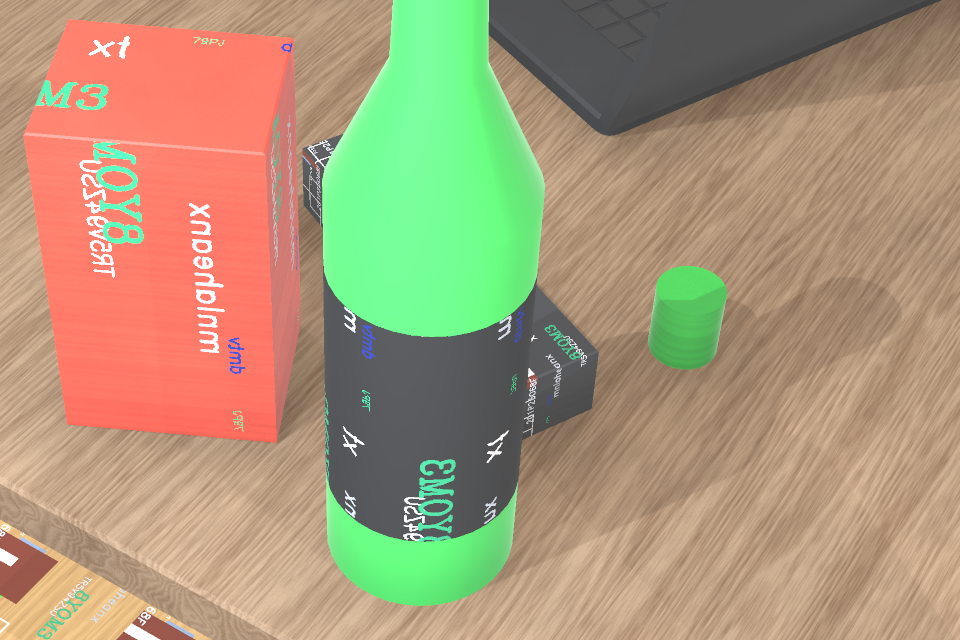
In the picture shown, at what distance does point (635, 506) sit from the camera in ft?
2.64

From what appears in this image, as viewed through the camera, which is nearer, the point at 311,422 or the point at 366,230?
the point at 366,230

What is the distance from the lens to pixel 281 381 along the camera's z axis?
81.7cm

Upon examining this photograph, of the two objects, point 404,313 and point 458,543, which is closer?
point 404,313

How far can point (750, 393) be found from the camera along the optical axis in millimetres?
854

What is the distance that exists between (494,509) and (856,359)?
0.22 meters

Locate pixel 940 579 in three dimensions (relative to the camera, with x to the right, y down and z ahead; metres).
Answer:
(0.187, 0.105, 0.784)

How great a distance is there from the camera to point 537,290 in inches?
33.10

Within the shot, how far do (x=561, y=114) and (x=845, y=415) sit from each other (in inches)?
9.30

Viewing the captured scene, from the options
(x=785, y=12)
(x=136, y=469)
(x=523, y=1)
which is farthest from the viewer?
(x=523, y=1)

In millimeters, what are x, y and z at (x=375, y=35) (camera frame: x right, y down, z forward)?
(-56, -151, 1030)

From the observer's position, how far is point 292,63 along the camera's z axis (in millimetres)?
763

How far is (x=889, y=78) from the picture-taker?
3.359ft

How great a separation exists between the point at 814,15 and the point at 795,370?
0.22 meters

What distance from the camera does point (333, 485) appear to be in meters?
0.74

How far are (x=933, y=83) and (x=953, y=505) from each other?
0.29 m

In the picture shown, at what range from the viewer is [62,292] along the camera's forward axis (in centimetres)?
76.6
